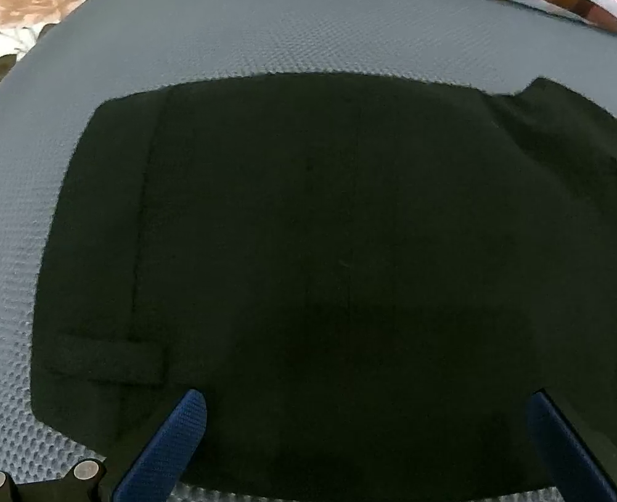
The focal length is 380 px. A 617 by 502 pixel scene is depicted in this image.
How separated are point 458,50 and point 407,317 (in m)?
0.26

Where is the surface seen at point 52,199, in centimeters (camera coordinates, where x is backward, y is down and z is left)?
(-19.6, -3.4, 16.0)

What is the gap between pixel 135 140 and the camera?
0.487 ft

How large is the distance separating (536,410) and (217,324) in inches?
4.01

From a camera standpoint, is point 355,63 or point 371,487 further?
point 355,63

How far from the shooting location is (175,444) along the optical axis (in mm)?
90

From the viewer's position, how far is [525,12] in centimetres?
33.3

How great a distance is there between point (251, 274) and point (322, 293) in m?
0.03

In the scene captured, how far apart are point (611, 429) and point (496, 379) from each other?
0.207 ft

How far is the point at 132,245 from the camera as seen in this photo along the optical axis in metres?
0.13

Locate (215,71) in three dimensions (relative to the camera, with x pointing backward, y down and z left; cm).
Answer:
(-24.9, -12.9, 7.1)

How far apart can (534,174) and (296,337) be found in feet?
0.43

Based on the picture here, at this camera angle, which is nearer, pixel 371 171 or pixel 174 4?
pixel 371 171

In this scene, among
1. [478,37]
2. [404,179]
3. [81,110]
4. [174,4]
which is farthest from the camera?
[174,4]

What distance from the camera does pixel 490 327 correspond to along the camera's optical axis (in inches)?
4.83

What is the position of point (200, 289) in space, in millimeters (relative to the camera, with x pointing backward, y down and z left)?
(-126, 13, 37)

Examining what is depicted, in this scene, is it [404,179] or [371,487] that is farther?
[404,179]

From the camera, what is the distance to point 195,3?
0.33 metres

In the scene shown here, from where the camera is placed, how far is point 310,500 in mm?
105

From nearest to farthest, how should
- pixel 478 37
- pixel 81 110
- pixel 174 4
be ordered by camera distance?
pixel 81 110 → pixel 478 37 → pixel 174 4

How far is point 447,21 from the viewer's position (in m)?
0.30

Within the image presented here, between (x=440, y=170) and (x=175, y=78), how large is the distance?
20.7 cm

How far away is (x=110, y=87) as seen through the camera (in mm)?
250
